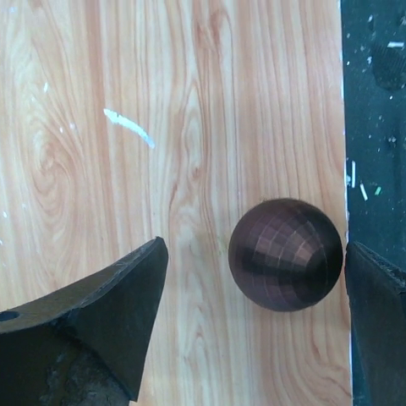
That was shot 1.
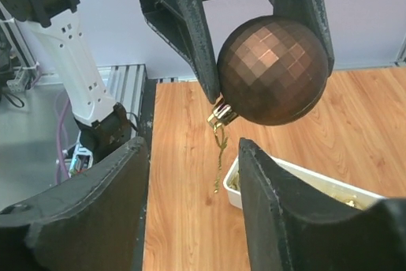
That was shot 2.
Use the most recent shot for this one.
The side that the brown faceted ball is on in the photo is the right.
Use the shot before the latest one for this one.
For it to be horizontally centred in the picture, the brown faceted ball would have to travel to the left.
